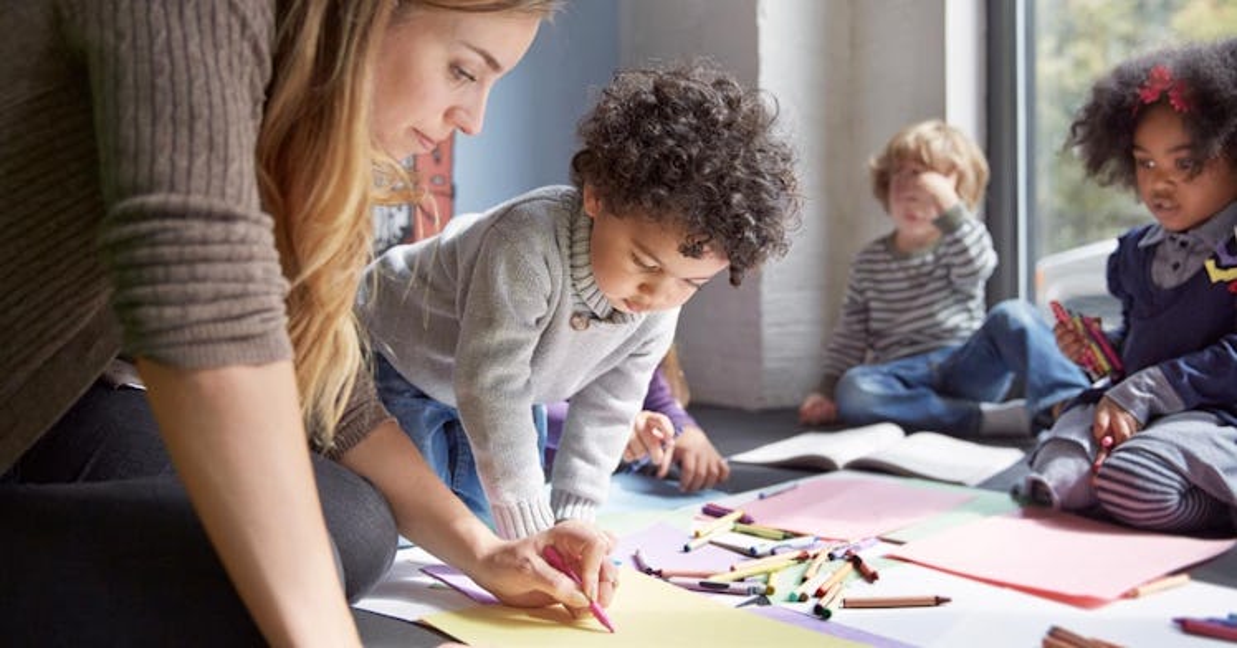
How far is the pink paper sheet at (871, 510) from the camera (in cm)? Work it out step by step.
Edge pixels: (740, 507), (960, 505)
Actual span ~ 30.5 cm
Span in the image = sqrt((960 - 740)**2 + (507 - 505)**2) = 220 px
Focal length ~ 1170 px
Depth = focal length * actual span / span in the image = 1170 * 30.5 / 220 = 162.2 cm
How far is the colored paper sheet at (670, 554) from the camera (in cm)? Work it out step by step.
Edge pixels: (619, 541), (742, 557)
Actual span ~ 14.6 cm
Span in the image = sqrt((742 - 619)**2 + (557 - 541)**2) = 124 px
Depth = focal length * actual span / span in the image = 1170 * 14.6 / 124 = 137.8 cm
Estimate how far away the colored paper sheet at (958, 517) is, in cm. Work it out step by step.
Edge pixels: (881, 537), (1014, 500)
Actual span ~ 18.7 cm
Span in the image = sqrt((1014 - 881)**2 + (537 - 500)**2) = 138 px
Depth = focal length * actual span / span in the image = 1170 * 18.7 / 138 = 158.5 cm
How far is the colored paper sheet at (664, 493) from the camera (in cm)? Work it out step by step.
Edge pixels: (606, 501), (728, 494)
Actual span ~ 18.6 cm
Span in the image = sqrt((728 - 606)**2 + (501 - 494)**2) = 122 px
Depth = focal length * actual span / span in the image = 1170 * 18.6 / 122 = 178.4 cm
